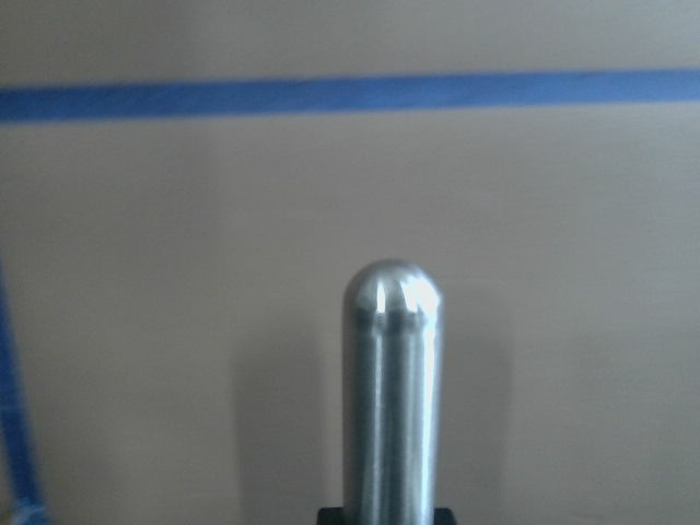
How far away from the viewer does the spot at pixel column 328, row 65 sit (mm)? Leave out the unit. 148
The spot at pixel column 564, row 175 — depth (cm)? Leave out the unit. 16.3
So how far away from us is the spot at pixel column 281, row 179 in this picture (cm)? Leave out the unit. 15.5
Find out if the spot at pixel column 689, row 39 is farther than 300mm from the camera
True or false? false
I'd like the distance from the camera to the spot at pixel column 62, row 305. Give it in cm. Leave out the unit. 15.9
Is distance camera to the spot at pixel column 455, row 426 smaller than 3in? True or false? false
